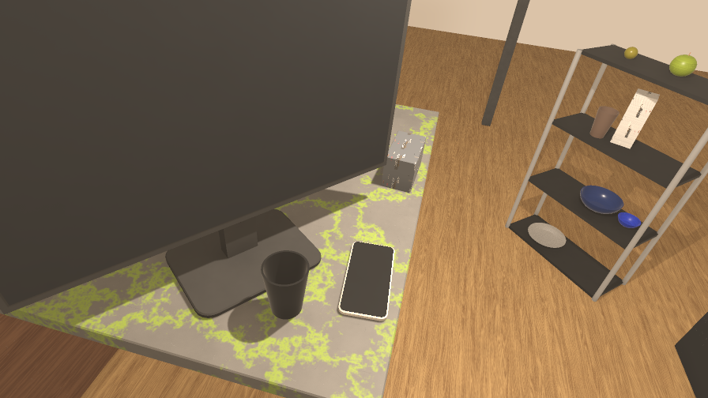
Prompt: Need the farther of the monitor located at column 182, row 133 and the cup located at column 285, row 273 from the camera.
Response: The cup

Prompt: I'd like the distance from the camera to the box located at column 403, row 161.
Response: Approx. 85.3 cm

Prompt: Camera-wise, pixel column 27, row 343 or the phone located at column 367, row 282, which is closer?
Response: The phone located at column 367, row 282

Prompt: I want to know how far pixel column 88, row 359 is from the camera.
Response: Approx. 131.1 cm

